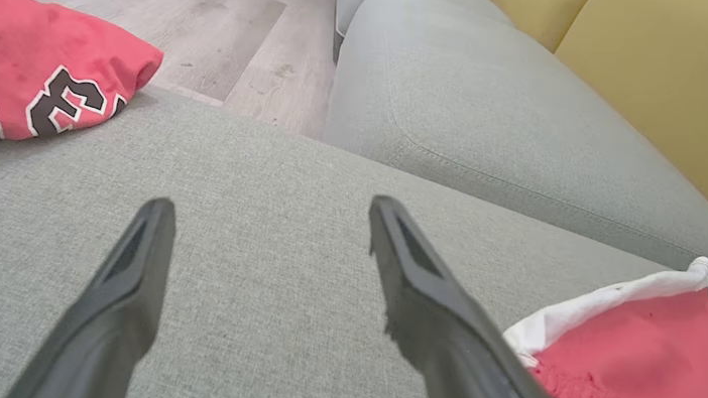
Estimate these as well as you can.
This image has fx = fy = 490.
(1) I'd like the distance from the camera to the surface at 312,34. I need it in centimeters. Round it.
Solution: 197 centimeters.
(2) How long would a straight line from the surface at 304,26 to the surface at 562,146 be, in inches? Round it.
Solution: Best guess: 61 inches.
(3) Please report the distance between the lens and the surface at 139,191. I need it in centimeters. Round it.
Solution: About 27 centimeters from the camera.
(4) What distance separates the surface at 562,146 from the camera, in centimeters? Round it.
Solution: I'd say 71 centimeters.
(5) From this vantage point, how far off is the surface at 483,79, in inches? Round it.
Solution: Around 33 inches.
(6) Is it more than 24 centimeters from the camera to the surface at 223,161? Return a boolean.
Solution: true
